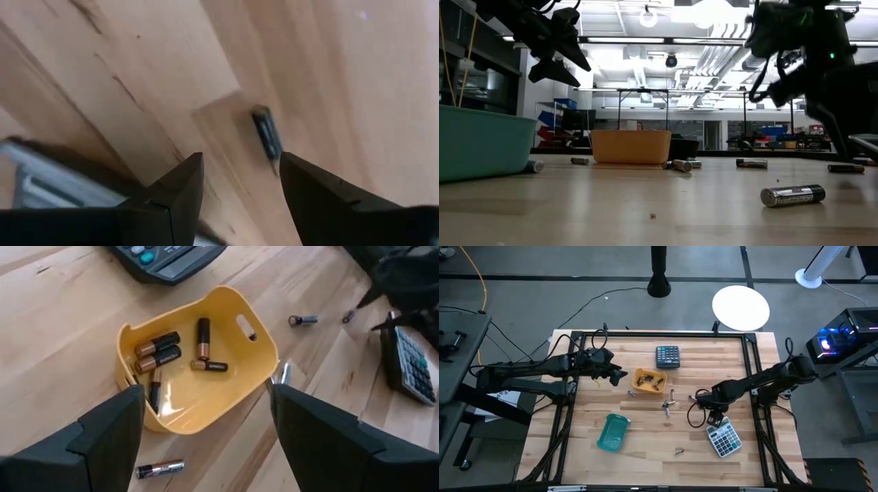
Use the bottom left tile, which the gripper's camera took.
Relative to the jaws, the side-to-side position of the yellow bin @ (x=259, y=366) is 6.6 cm right.
